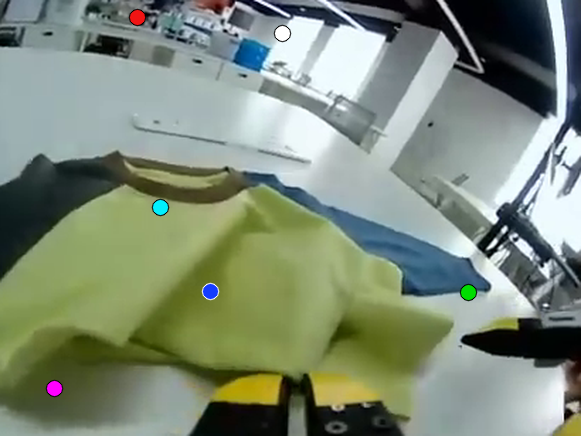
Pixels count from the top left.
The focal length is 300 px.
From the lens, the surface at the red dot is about 4088 mm away.
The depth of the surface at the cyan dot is 208 mm.
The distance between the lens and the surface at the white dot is 6558 mm.
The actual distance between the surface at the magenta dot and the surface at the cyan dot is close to 150 mm.
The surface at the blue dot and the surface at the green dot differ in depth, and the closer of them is the surface at the blue dot.
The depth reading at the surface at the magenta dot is 78 mm.
